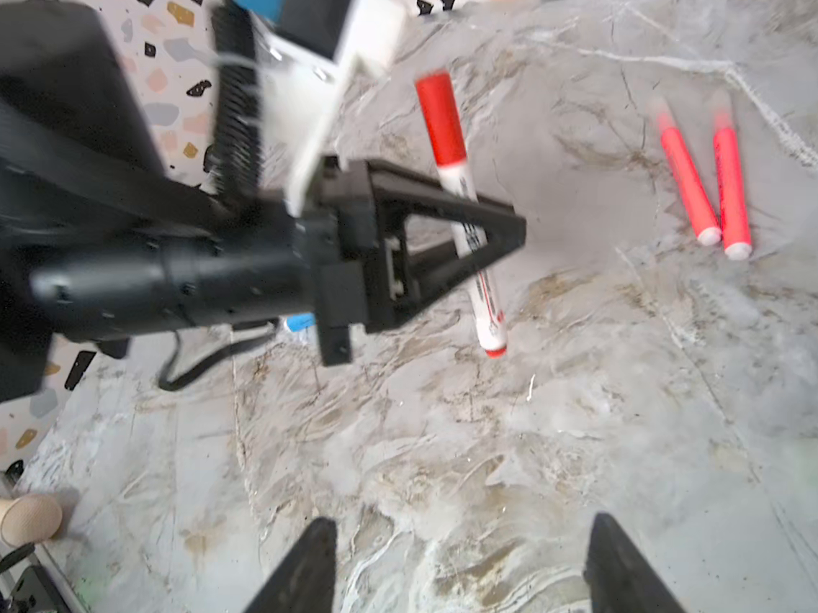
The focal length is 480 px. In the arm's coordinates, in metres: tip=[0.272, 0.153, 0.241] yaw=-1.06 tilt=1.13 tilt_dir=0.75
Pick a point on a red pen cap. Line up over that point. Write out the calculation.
Red pen cap: pixel (436, 86)
Spot straight below the gripper: (651, 597)
Offset right in the picture: about -0.023 m
Offset up in the picture: about 0.171 m
Picture right, in the arm's axes = (cos(yaw), sin(yaw)) = (cos(-1.06), sin(-1.06)) = (0.489, -0.872)
Picture up, in the arm's axes = (-sin(yaw), cos(yaw)) = (0.872, 0.489)
Move = offset right * picture right + offset up * picture up = -0.023 * (0.489, -0.872) + 0.171 * (0.872, 0.489) = (0.138, 0.104) m
New position = tip + move = (0.272, 0.153) + (0.138, 0.104) = (0.410, 0.257) m
Length of the move = sqrt(0.138^2 + 0.104^2) = 0.173 m
Lined up before moving (within 0.02 m)? 0.173 >= 0.02, so no
